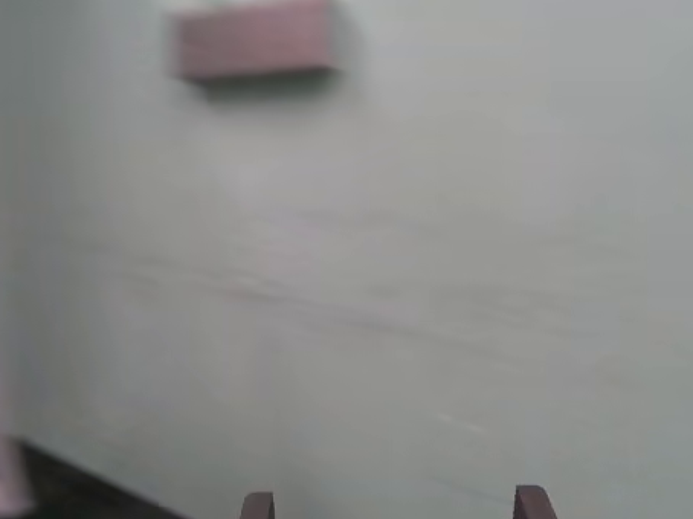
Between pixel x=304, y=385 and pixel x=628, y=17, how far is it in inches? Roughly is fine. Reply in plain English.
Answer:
About 24 inches apart.
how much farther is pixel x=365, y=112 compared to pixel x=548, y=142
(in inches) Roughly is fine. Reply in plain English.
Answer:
Approximately 5 inches.
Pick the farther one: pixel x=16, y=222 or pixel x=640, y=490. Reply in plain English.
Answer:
pixel x=16, y=222
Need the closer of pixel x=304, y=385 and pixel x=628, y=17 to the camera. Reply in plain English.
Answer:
Pixel x=628, y=17 is closer to the camera.
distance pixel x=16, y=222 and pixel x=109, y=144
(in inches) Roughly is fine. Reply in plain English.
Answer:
Best guess: 14 inches.
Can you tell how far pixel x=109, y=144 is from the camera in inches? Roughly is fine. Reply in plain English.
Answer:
Close to 41 inches.
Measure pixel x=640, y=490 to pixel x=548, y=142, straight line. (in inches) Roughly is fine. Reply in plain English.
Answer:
15 inches or so.
